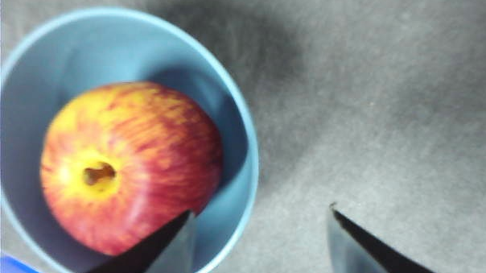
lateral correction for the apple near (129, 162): left
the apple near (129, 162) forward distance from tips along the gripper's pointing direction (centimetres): 1.1
